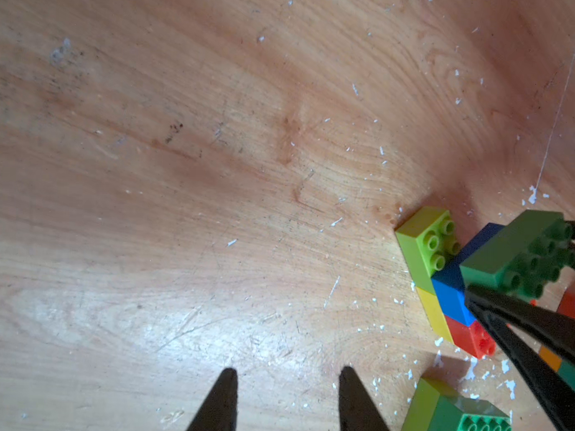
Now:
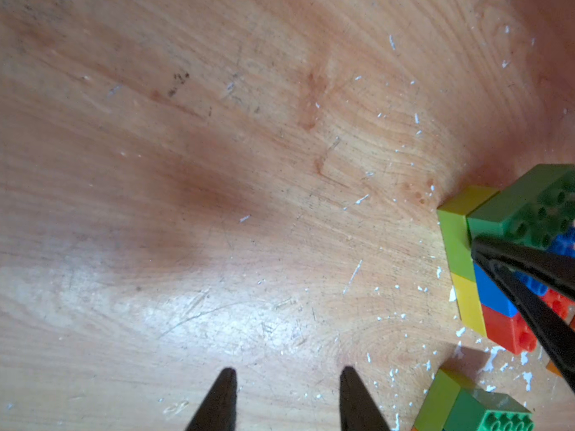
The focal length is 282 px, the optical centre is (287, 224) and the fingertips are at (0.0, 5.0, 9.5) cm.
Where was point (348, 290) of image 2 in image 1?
[328, 304]
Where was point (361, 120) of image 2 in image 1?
[332, 154]
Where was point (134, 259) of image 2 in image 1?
[136, 281]
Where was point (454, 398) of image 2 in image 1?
[434, 405]
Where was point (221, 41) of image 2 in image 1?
[209, 97]
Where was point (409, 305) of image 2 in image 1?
[387, 317]
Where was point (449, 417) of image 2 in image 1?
[431, 423]
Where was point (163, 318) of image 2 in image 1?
[161, 333]
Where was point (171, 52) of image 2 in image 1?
[168, 108]
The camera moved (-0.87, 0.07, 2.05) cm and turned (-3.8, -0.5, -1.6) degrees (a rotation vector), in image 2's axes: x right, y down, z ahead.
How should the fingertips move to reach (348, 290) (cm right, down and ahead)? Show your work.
In image 1: (328, 304)
Lens distortion: small
With the camera's turn undone = (328, 304) rotated by (3.8, 0.5, 1.6) degrees = (328, 285)
Disparity in x = 328 - 348 = -20 px
Pixels from centre = 328 - 287 = 41 px
Depth = (focal length * move right - pixels from centre * move ahead) / disparity = (282 * (-0.87) - 41 * 2.05) / (-20) = (-245.34 - 84.05) / (-20) = -329.39 / (-20) = 16.5 cm
Right of the camera: about 3.6 cm
Down from the camera: about 3.6 cm
From the fingertips = (right, down, depth) - fingertips = (3.6, 3.6, 16.5) - (0.0, 5.0, 9.5) = (3.6, -1.4, 7.0) cm
Would closing now pinch that exact spot? no
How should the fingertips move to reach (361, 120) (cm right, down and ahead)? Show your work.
In image 1: (332, 154)
Lens distortion: small
With the camera's turn undone = (332, 154) rotated by (3.8, 0.5, 1.6) degrees = (338, 135)
Disparity in x = 338 - 361 = -23 px
Pixels from centre = 338 - 287 = 51 px
Depth = (focal length * move right - pixels from centre * move ahead) / disparity = (282 * (-0.87) - 51 * 2.05) / (-23) = (-245.34 - 104.55) / (-23) = -349.89 / (-23) = 15.2 cm
Right of the camera: about 4.0 cm
Down from the camera: about -5.3 cm
From the fingertips = (right, down, depth) - fingertips = (4.0, -5.3, 15.2) - (0.0, 5.0, 9.5) = (4.0, -10.3, 5.7) cm
Would closing now pinch that exact spot? no
